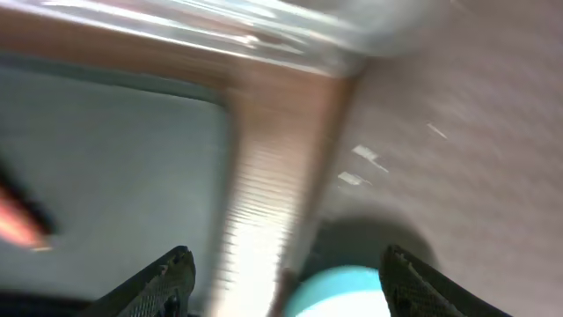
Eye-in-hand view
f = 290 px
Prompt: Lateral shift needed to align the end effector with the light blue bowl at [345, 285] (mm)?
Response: 41 mm right

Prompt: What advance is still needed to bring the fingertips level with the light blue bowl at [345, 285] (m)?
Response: 0.059 m

